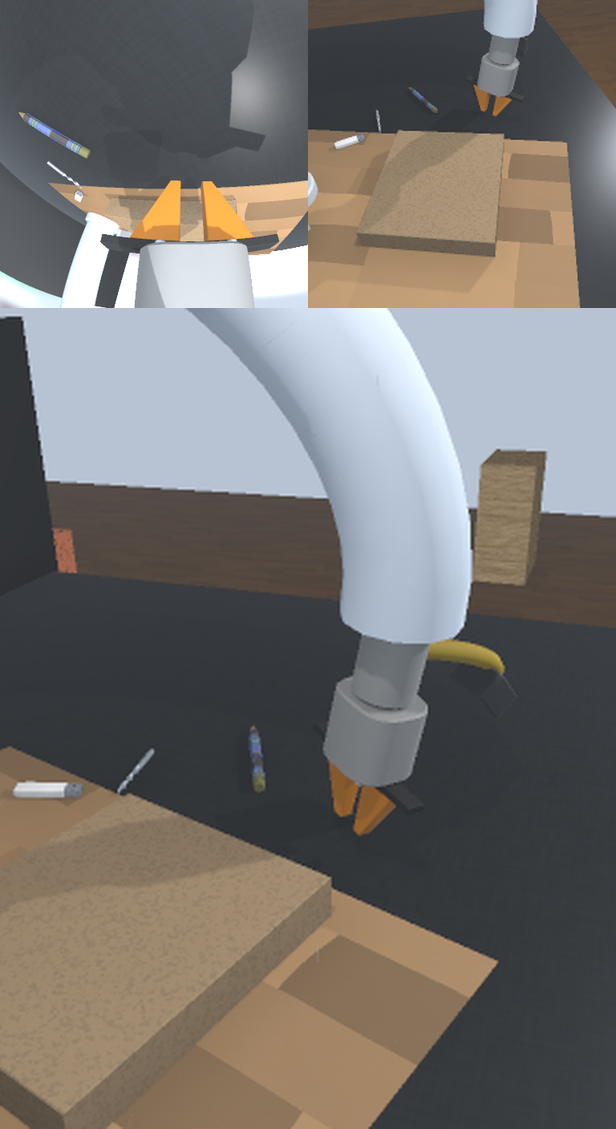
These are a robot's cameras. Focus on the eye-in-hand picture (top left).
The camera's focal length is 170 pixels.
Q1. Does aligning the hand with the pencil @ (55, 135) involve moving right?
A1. no

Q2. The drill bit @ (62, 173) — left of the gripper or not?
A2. yes

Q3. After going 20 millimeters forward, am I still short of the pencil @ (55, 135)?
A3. yes

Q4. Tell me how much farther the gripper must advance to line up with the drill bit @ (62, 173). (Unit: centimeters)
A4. Roughly 5.9 centimeters ahead of the tips.

